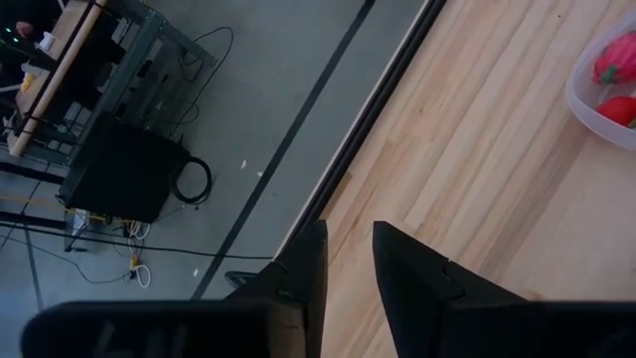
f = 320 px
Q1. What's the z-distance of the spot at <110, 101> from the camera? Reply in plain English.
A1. In camera coordinates, the spot at <110, 101> has a depth of 208.0 centimetres.

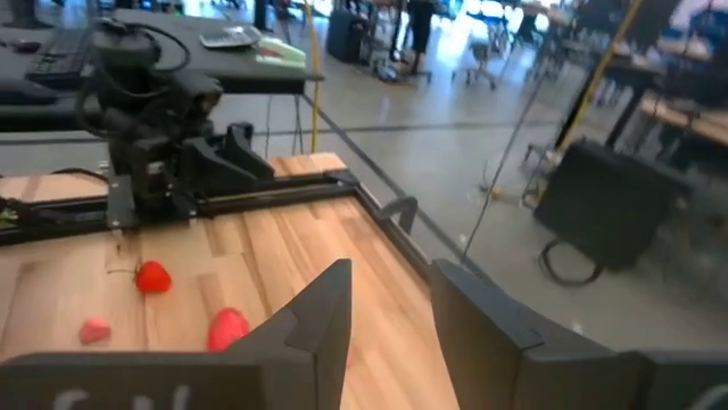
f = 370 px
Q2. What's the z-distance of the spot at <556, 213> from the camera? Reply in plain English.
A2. In camera coordinates, the spot at <556, 213> has a depth of 233.8 centimetres.

